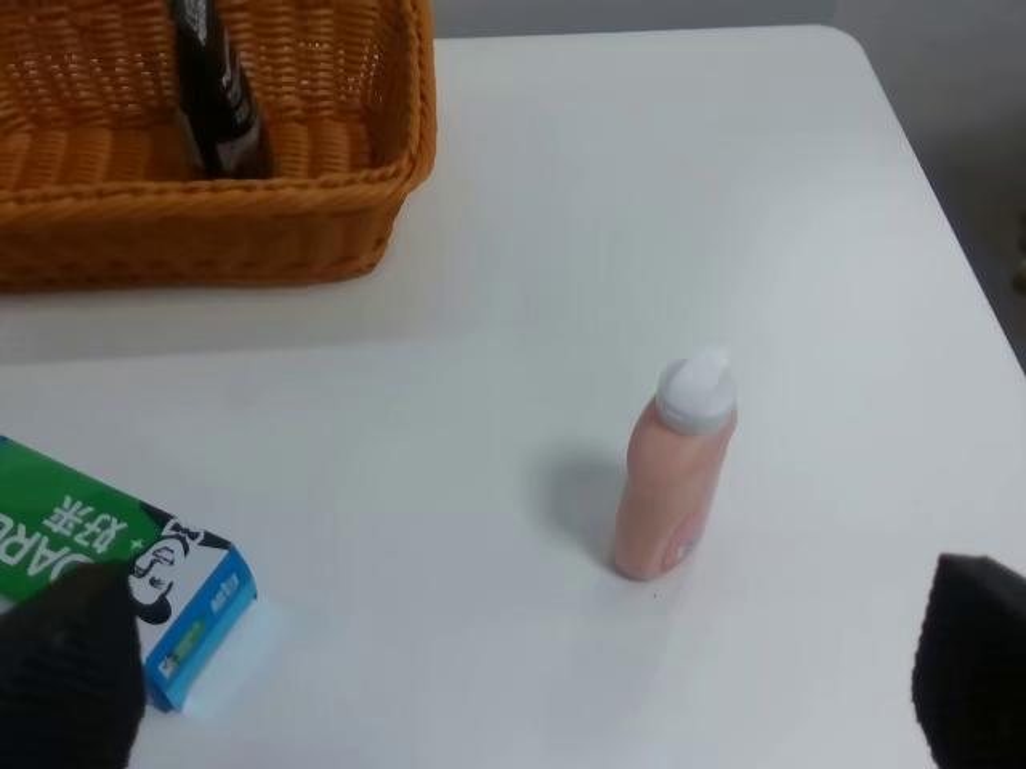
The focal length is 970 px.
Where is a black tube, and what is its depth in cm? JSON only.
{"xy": [217, 88], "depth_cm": 48.0}
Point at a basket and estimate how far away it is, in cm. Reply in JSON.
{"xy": [194, 233], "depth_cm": 46.8}
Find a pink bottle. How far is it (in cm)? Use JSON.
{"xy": [672, 471], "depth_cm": 35.8}
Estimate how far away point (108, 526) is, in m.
0.39
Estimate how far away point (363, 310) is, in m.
0.51
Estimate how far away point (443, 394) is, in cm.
48.1
